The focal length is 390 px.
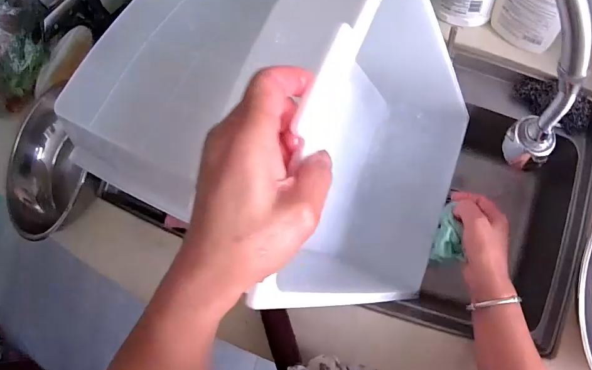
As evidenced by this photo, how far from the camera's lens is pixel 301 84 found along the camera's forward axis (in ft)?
0.718

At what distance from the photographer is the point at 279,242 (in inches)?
7.44

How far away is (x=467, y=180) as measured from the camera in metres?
0.629

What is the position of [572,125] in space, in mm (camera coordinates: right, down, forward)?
(386, -94, 442)

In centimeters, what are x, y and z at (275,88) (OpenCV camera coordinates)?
(-1.3, -5.0, 20.2)

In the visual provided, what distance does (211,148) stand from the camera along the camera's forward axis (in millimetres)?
198

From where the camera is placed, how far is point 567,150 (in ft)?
1.935

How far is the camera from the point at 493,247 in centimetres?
36.3

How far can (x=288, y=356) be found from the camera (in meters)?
0.400

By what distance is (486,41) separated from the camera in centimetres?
47.6

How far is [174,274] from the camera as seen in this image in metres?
0.205
